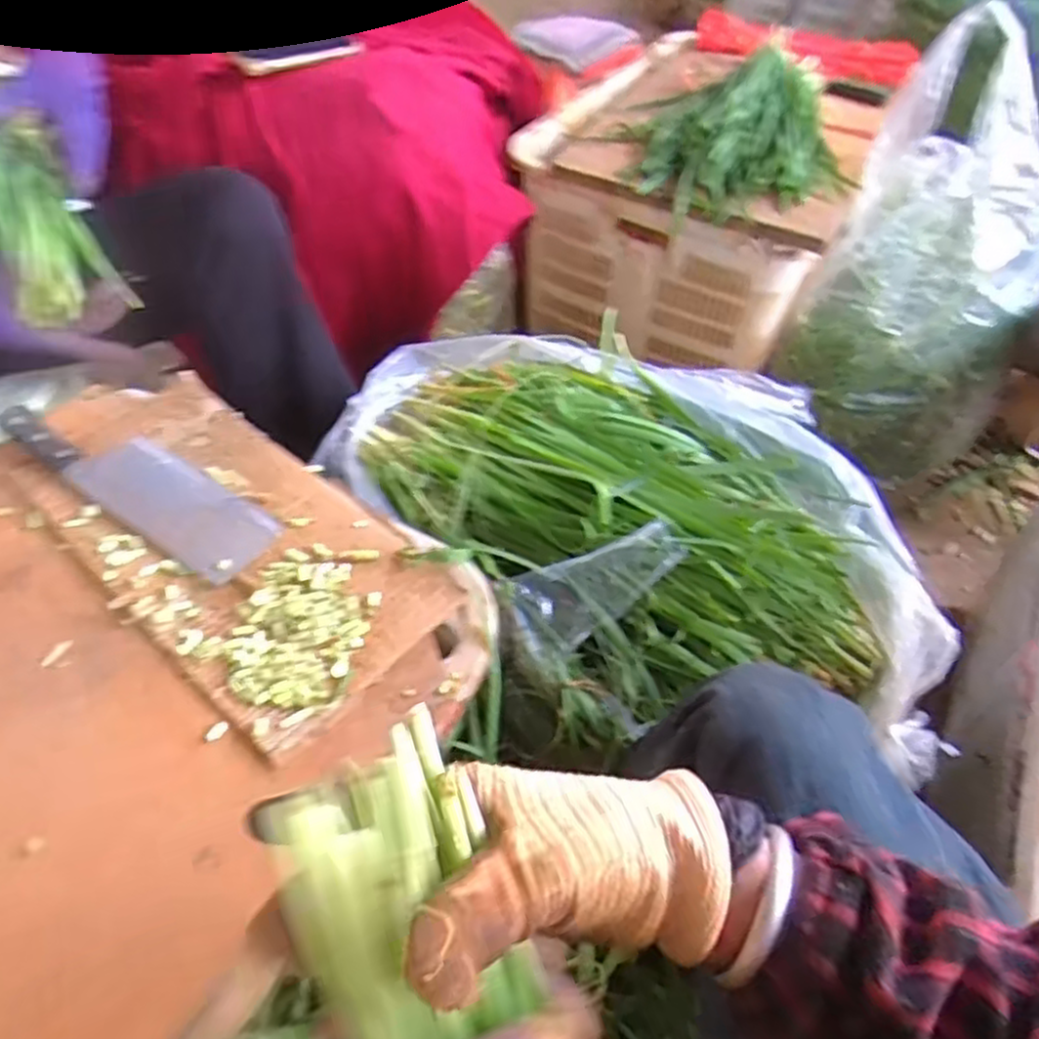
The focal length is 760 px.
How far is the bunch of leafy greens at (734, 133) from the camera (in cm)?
98.6
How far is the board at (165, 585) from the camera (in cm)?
59.4
